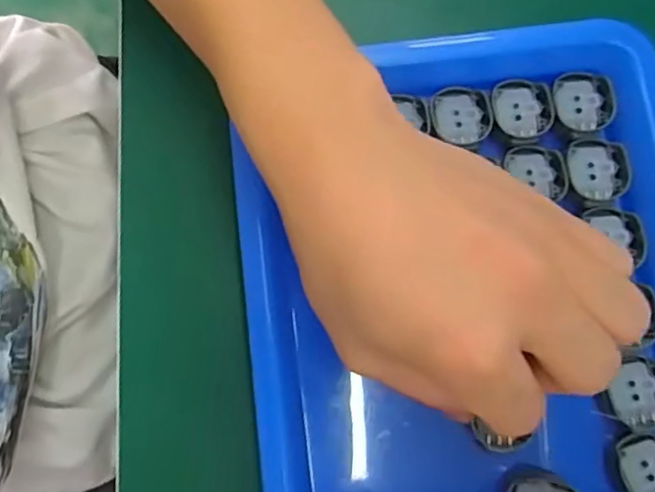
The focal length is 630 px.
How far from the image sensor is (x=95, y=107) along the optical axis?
0.383 m

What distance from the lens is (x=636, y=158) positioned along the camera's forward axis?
27.6 centimetres

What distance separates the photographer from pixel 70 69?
38.6 cm

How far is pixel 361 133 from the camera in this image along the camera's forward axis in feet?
0.652

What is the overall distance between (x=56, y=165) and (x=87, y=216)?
0.036 meters

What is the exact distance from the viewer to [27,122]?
365 mm

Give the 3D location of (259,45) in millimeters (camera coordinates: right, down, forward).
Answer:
(-22, -64, 198)

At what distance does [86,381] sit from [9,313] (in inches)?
3.22

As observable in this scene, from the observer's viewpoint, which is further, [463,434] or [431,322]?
[463,434]

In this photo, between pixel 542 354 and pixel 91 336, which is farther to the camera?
pixel 91 336

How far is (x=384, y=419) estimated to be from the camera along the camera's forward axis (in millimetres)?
262

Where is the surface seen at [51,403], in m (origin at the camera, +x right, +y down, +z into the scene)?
(-0.166, 0.094, 0.372)

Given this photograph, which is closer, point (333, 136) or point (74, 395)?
point (333, 136)

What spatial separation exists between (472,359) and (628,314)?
60mm

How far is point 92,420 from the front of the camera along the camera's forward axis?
15.03 inches

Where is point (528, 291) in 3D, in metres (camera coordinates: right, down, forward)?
(0.056, 0.012, 0.181)

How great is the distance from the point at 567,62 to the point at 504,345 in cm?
14.9

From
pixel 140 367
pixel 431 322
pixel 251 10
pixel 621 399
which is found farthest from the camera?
pixel 140 367

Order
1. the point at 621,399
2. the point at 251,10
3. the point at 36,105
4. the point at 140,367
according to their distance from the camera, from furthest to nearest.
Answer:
the point at 36,105 → the point at 140,367 → the point at 621,399 → the point at 251,10

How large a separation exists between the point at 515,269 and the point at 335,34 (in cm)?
9.8

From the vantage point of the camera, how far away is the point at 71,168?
1.218ft

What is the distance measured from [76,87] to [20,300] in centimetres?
14.2

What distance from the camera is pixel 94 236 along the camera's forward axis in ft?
1.234
